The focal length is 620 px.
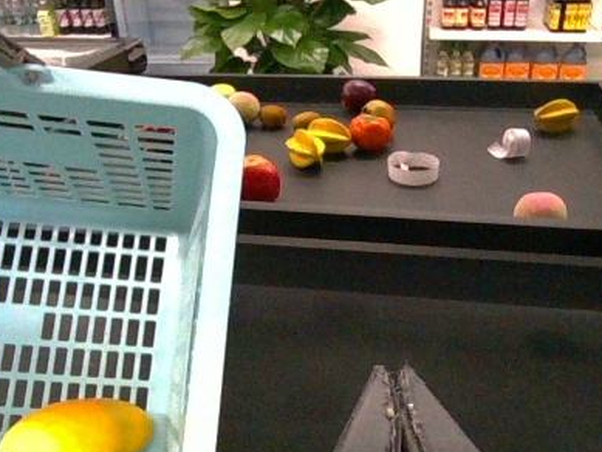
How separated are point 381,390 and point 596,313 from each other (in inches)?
31.09

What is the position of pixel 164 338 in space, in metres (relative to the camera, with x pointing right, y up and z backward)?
(-0.110, -0.091, -0.501)

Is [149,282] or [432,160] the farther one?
[432,160]

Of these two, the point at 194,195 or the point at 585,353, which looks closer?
the point at 194,195

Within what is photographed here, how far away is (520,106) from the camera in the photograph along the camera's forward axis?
1.47 m

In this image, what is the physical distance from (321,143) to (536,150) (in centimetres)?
43.9

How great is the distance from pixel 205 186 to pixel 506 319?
1.649 ft

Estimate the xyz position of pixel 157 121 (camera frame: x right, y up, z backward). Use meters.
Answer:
(-0.085, 0.062, -0.372)

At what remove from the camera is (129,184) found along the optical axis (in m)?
0.46

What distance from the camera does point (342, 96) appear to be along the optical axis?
1.50 metres

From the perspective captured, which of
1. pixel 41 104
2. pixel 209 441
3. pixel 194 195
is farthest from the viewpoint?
pixel 194 195

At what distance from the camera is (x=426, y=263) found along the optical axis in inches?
31.69

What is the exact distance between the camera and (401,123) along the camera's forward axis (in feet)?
4.63

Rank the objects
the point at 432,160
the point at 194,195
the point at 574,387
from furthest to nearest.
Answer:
1. the point at 432,160
2. the point at 574,387
3. the point at 194,195

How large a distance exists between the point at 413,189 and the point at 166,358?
0.71 metres

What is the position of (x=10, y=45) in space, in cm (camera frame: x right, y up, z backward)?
(-15.8, 9.8, -34.3)

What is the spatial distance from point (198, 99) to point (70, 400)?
0.789 feet

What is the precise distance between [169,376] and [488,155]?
910 millimetres

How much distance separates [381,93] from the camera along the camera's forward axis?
1.52 metres

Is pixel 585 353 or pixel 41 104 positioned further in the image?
pixel 585 353

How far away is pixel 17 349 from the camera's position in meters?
0.49

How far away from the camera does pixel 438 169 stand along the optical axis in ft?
3.88

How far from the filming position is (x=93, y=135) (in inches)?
16.01
